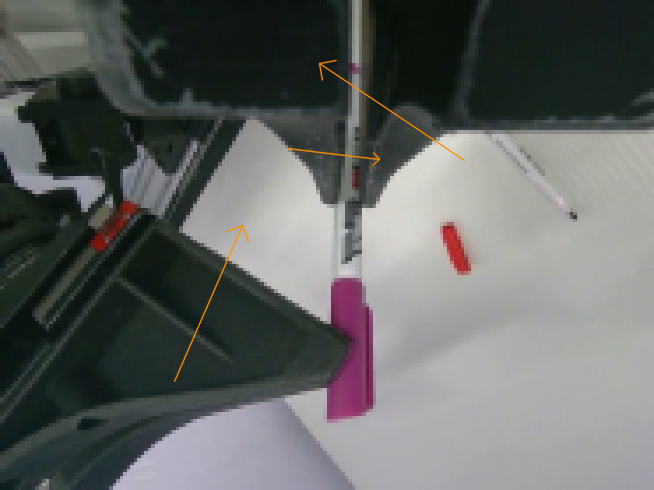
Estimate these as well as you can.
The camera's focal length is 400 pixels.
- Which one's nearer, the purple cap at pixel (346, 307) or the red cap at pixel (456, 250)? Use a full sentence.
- Between the red cap at pixel (456, 250) and the purple cap at pixel (346, 307), the nearer to the camera turns out to be the purple cap.
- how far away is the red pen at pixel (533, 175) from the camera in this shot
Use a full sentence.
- Along the camera's viewing axis, the red pen at pixel (533, 175) is 10.7 in out.
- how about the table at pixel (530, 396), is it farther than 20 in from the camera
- nope
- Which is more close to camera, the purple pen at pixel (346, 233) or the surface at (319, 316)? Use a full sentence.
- Between the purple pen at pixel (346, 233) and the surface at (319, 316), the one more in the foreground is the purple pen at pixel (346, 233).
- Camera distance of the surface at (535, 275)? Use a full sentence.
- In camera coordinates, the surface at (535, 275) has a depth of 12.0 in.
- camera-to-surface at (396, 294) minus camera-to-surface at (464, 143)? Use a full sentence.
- The distance from the camera to the surface at (396, 294) exceeds that to the surface at (464, 143) by 4.0 in.
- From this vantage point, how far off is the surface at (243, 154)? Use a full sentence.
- The estimated depth of the surface at (243, 154) from the camera is 16.9 in.
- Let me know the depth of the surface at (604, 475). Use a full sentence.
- From where the picture was taken, the surface at (604, 475) is about 13.7 in away.
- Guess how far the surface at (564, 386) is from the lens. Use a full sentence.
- Along the camera's viewing axis, the surface at (564, 386) is 13.1 in out.
